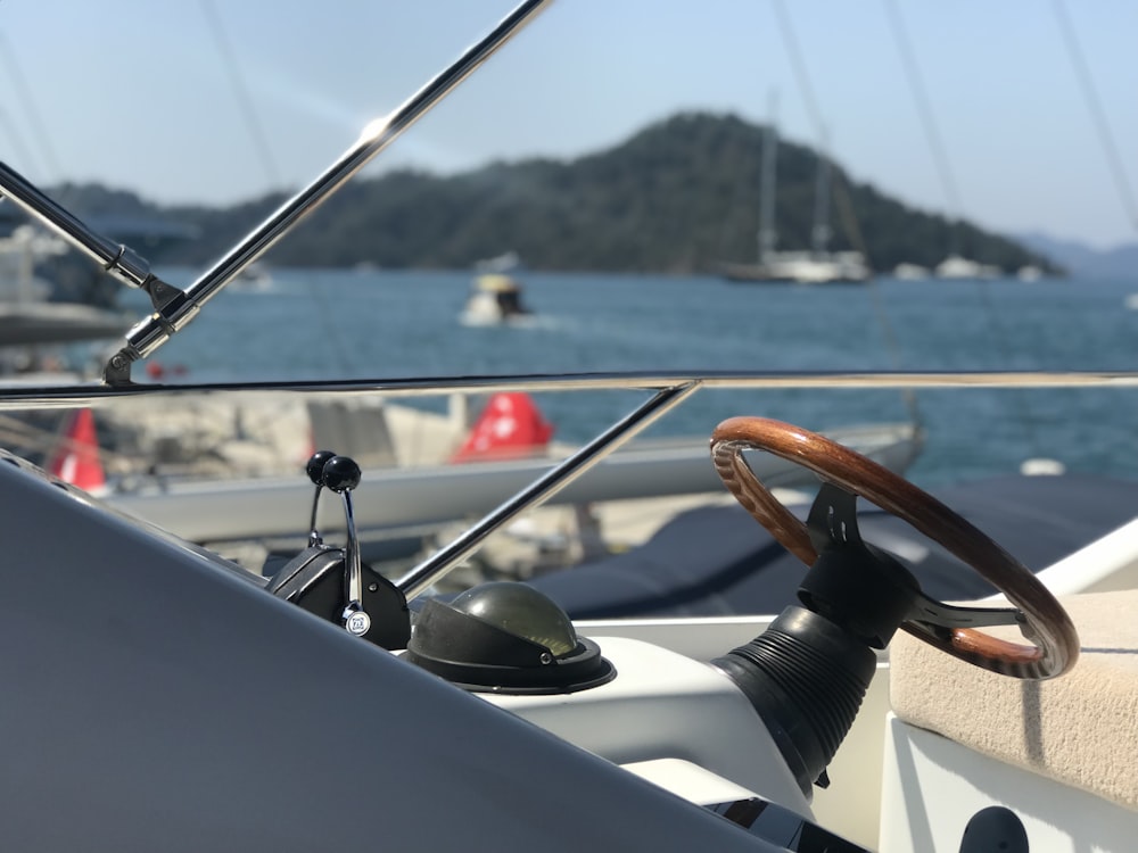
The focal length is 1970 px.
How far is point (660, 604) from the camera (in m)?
1.880
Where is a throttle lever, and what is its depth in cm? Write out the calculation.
Position in the image: (354, 570)
Edge pixels: (340, 456), (359, 636)
Span in pixels = sqrt((359 - 340)^2 + (636 - 456)^2) = 181 px
Actual span: about 15.9 cm
Distance = focal length * actual span / span in pixels = 1970 * 15.9 / 181 = 173.1 cm
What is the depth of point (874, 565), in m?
1.748
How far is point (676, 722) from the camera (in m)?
1.746
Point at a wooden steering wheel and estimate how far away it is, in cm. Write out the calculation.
Position in the image: (923, 520)
Edge pixels: (722, 424), (1077, 656)
Span in pixels = sqrt((1077 - 722)^2 + (656 - 424)^2) = 424 px
Actual span: about 37.5 cm
Distance = focal length * actual span / span in pixels = 1970 * 37.5 / 424 = 174.2 cm
